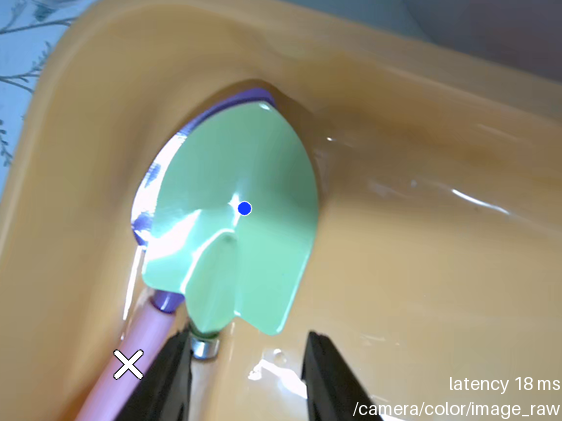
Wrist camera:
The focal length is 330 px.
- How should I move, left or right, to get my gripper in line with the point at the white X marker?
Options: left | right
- left
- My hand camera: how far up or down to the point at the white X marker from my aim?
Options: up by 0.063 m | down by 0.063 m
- down by 0.063 m
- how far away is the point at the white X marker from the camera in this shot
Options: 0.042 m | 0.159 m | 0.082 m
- 0.159 m
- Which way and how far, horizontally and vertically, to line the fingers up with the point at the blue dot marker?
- left by 0.004 m; up by 0.007 m
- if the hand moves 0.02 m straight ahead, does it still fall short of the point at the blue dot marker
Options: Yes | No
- Yes
